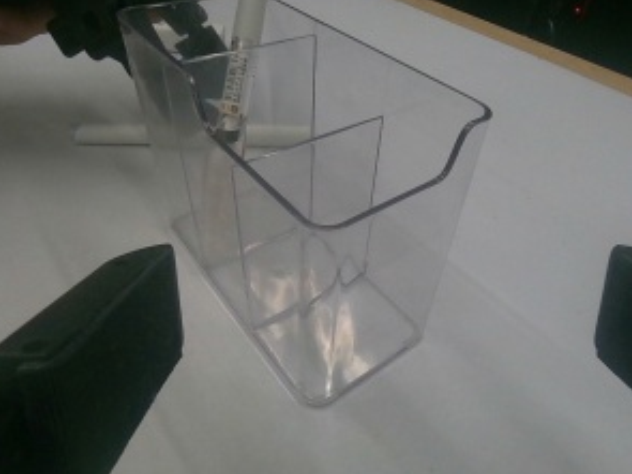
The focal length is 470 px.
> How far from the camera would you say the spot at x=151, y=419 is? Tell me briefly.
Roughly 16.2 centimetres from the viewpoint.
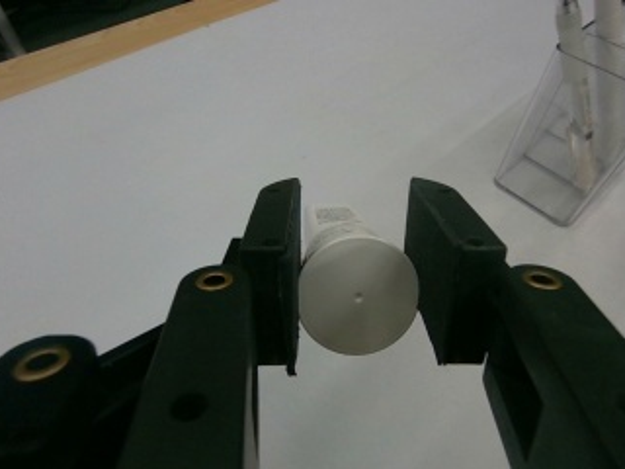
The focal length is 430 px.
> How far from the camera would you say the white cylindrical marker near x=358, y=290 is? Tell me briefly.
Roughly 9.0 centimetres from the viewpoint.
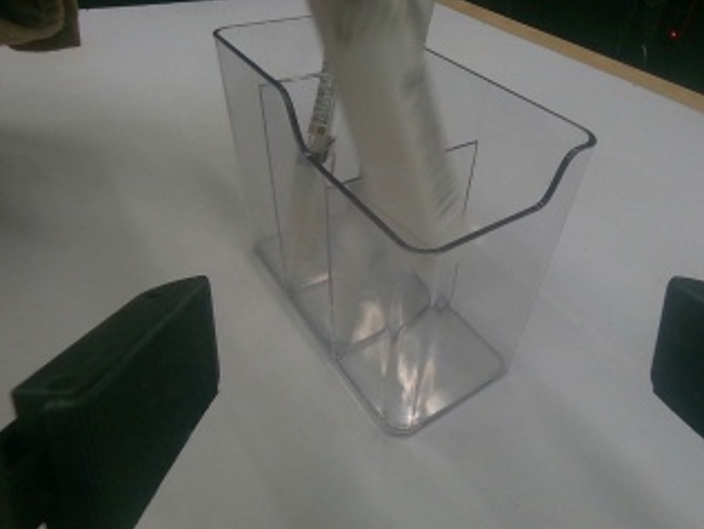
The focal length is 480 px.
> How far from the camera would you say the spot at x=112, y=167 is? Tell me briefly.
Roughly 29.5 centimetres from the viewpoint.
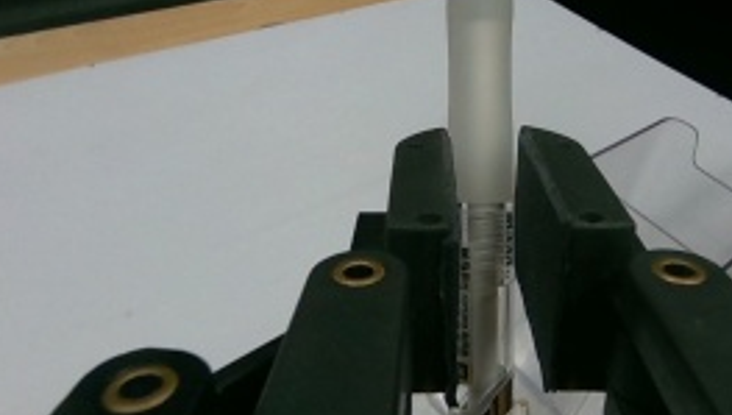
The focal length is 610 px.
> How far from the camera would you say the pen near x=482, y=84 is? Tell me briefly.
Roughly 10.8 centimetres from the viewpoint.
